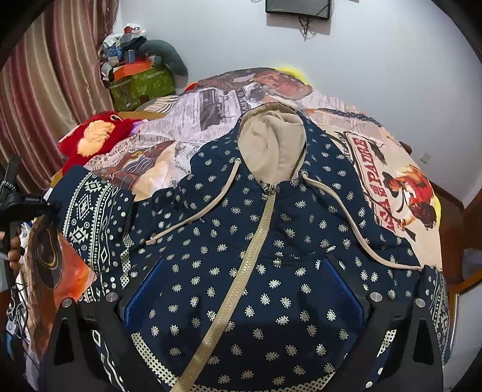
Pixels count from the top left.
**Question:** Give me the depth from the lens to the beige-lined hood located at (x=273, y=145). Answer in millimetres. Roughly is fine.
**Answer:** Around 270 millimeters

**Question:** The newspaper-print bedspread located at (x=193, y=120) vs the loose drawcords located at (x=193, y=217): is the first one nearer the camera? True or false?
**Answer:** False

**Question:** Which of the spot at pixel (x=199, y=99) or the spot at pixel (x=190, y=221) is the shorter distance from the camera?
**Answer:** The spot at pixel (x=190, y=221)

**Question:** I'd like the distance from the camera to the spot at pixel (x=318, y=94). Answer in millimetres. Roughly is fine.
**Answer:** Around 478 millimeters

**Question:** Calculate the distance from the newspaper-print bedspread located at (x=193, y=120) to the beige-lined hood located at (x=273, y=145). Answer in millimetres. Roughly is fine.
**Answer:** Around 284 millimeters

